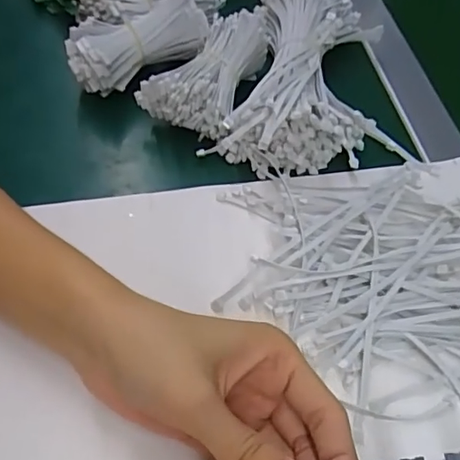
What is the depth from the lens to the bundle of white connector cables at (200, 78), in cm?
38.5
